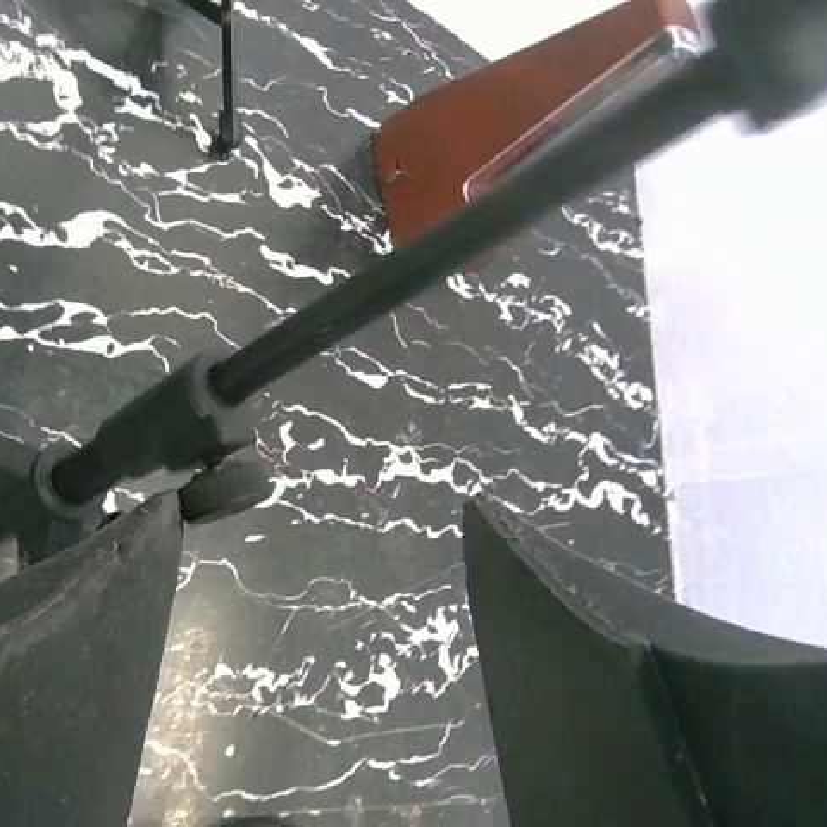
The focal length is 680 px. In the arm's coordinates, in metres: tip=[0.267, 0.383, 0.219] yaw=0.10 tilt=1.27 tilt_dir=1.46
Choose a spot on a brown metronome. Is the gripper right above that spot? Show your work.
Brown metronome: at (448, 145)
Going straight down, the gripper lands at: (74, 585)
Gap right in the image ≈ 0.178 m
Gap up in the image ≈ 0.282 m
Image right, in the arm's axes = (cos(yaw), sin(yaw)) = (cos(0.10), sin(0.10)) = (0.995, 0.100)
Image up, in the arm's axes = (-sin(yaw), cos(yaw)) = (-0.100, 0.995)
Move = gap right × image right + gap up × image up = 0.178 × (0.995, 0.100) + 0.282 × (-0.100, 0.995) = (0.149, 0.298) m
Goal = tip + move = (0.267, 0.383) + (0.149, 0.298) = (0.416, 0.681) m
Length of the move = √(0.149² + 0.298²) = 0.333 m
Lined up (within 0.02 m)? 0.333 ≥ 0.02, so no
